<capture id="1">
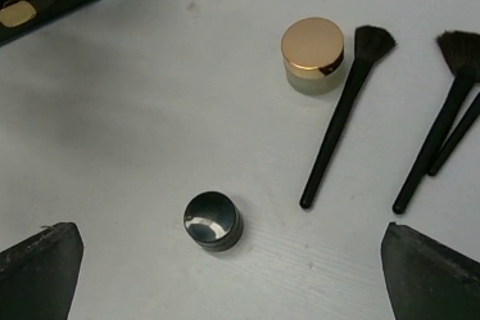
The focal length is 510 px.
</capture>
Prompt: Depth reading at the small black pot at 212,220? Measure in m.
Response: 0.414m

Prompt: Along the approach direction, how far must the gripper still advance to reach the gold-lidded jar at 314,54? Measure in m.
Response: 0.276m

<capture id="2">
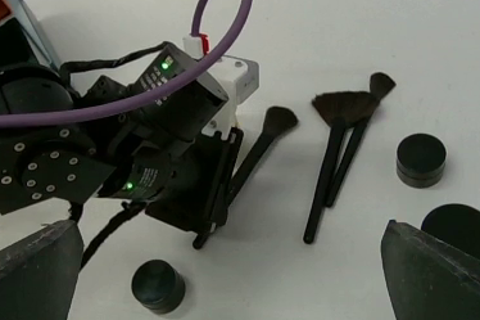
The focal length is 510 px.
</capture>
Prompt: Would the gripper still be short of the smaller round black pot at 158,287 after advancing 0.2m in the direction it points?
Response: nope

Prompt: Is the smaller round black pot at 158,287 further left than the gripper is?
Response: yep

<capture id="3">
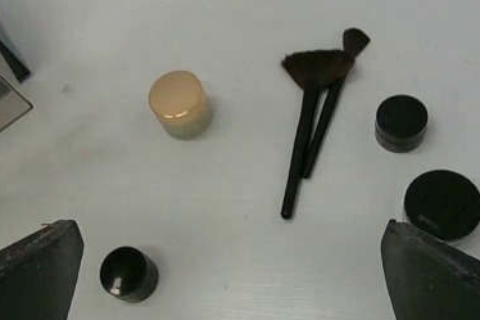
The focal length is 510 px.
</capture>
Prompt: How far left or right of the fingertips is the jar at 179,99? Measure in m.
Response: left 0.050m

